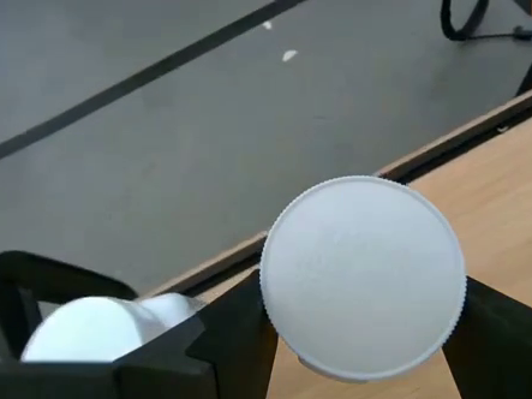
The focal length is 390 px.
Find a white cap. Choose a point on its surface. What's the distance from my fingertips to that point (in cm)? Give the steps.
Where the fingertips would meet: at (354, 288), depth ~ 11.0 cm
White cap: at (364, 275), depth ~ 8.2 cm
Ahead = object depth - fingertip depth = 8.2 - 11.0 = -2.8 cm
Right of the fingertips ~ 0.0 cm
Down from the fingertips ~ -0.7 cm
Total distance = sqrt(ahead**2 + right**2 + down**2) = sqrt((-2.8)**2 + 0.0**2 + (-0.7)**2) = 2.9 cm
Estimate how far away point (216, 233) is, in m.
1.203
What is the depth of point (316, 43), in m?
1.385
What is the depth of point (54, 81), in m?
1.523
